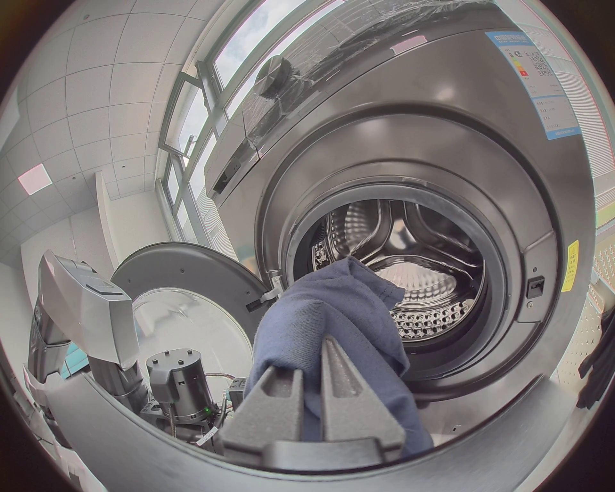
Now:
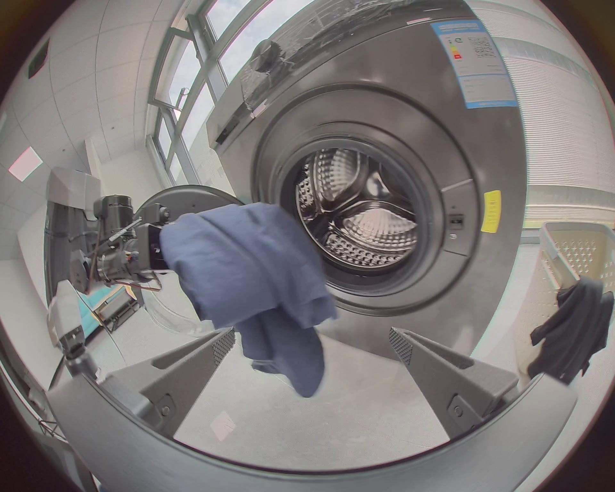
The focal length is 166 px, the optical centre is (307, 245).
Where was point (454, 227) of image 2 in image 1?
[533, 293]
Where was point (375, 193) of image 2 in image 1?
[400, 246]
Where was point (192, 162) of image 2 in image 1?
[199, 211]
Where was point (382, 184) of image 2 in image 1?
[409, 233]
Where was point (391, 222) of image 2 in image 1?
[423, 280]
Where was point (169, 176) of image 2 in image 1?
[176, 222]
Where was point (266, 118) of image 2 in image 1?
[276, 158]
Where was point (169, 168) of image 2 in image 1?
[176, 215]
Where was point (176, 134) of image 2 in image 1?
[184, 181]
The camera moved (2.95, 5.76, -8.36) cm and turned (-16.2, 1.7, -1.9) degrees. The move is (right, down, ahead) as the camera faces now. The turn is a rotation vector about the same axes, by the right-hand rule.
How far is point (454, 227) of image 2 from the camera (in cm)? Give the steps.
Match in image 1: (533, 293)
Lens distortion: too large to triangulate
Estimated depth ≈ 17.7 cm
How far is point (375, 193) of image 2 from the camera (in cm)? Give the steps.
Match in image 1: (400, 246)
Lens distortion: too large to triangulate
Estimated depth ≈ 49.2 cm
